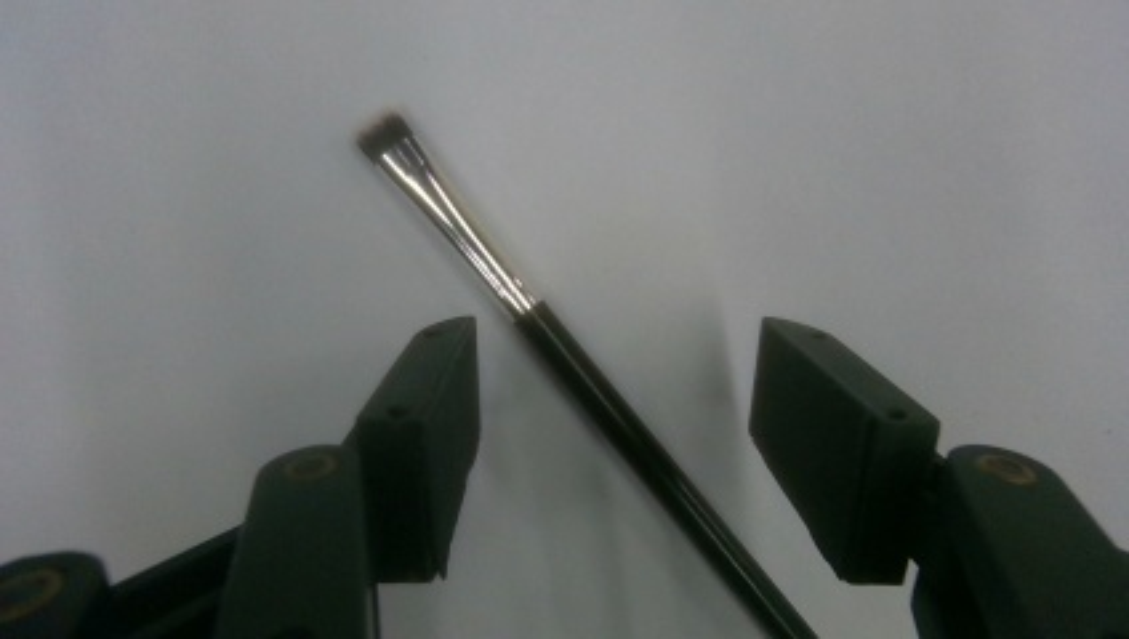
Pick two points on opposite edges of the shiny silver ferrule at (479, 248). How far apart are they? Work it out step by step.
Actual span: about 4.4 cm
Endpoints: (390, 144), (531, 308)
Span in pixels = sqrt((531 - 390)^2 + (308 - 144)^2) = 216 px
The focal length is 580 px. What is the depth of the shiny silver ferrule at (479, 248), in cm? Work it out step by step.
Depth = focal length * actual span / span in pixels = 580 * 4.4 / 216 = 11.8 cm
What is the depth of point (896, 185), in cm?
12.7
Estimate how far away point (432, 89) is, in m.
0.119
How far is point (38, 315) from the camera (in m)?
0.114
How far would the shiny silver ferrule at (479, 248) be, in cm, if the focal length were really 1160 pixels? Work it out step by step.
Depth = focal length * actual span / span in pixels = 1160 * 4.4 / 216 = 23.6 cm
